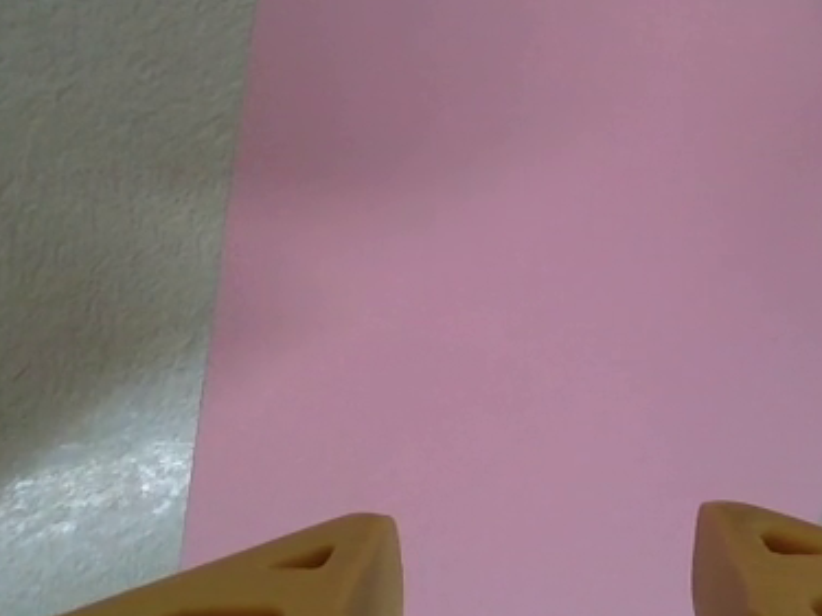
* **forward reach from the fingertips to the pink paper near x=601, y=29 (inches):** 3
